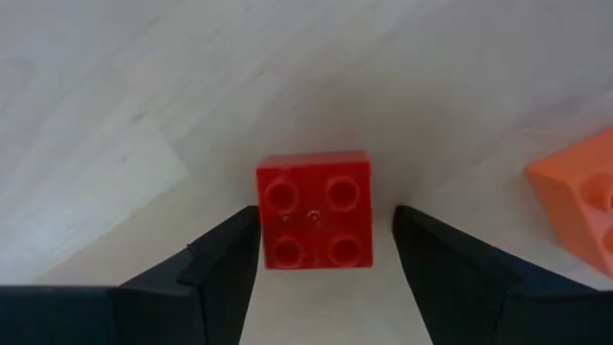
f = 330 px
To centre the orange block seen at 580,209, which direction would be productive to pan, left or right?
right

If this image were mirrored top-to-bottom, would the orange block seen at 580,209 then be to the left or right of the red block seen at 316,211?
right

